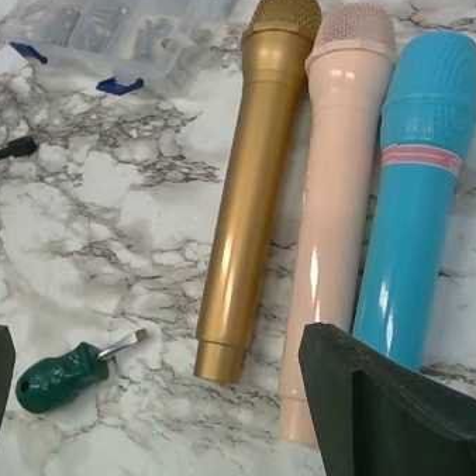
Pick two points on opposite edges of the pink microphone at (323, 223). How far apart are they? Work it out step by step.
True size ≈ 22.8 cm
Edges: (288, 438), (360, 3)
Apparent size = √((360 − 288)² + (438 − 3)²) = 441 px
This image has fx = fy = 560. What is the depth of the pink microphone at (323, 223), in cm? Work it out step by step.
Depth = focal length × true size ÷ apparent size = 560 × 22.8 ÷ 441 = 29.0 cm
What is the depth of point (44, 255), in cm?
42.9
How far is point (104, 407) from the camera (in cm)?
35.9
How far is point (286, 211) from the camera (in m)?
0.329
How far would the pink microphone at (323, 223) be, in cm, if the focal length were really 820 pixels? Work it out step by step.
Depth = focal length × true size ÷ apparent size = 820 × 22.8 ÷ 441 = 42.4 cm
